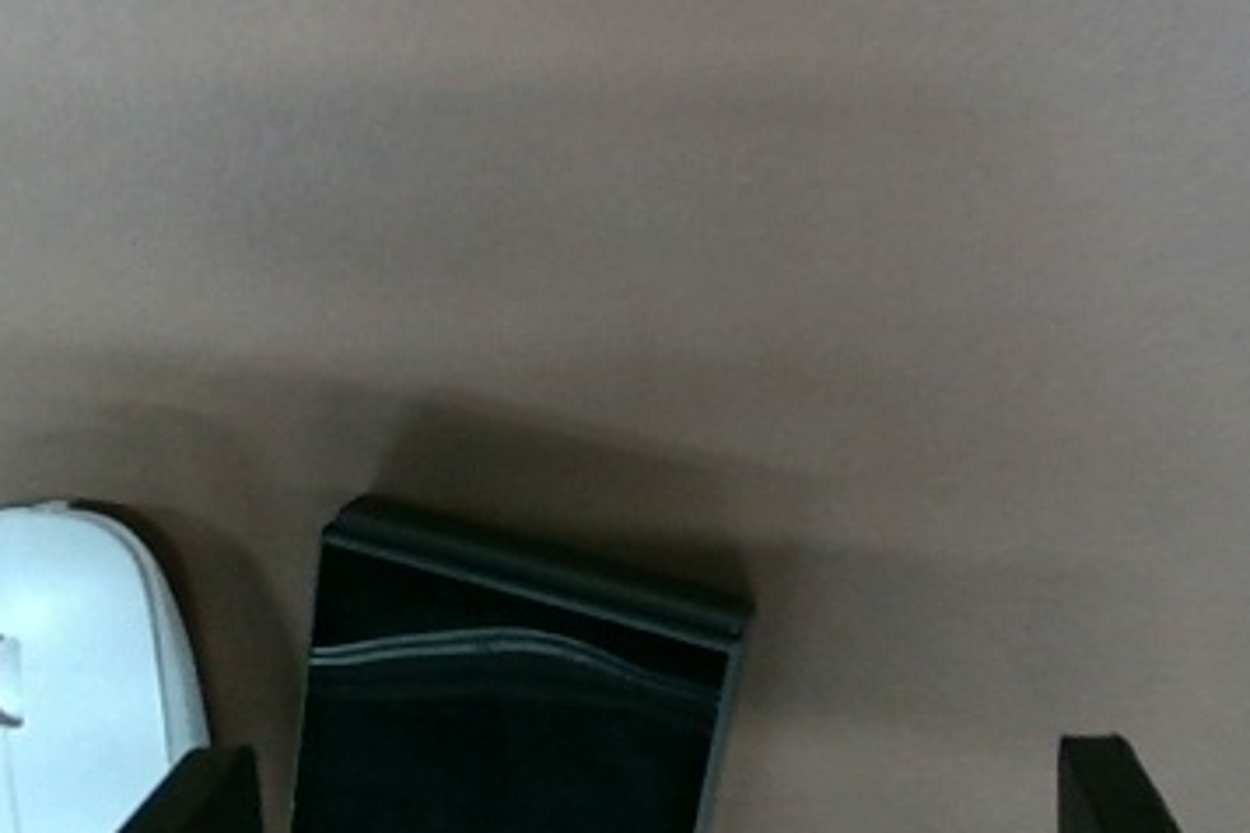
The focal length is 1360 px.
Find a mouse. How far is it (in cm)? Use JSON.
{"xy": [36, 743], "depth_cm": 22.6}
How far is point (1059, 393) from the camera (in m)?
0.210
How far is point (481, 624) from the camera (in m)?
0.213
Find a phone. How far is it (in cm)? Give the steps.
Location: (523, 820)
Endpoints: (304, 728), (701, 827)
Size in pixels = √((701 − 304)² + (827 − 728)²) = 409 px
Actual size ≈ 6.8 cm
Distance = focal length × actual size ÷ size in pixels = 1360 × 6.8 ÷ 409 = 22.6 cm
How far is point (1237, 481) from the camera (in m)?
0.207
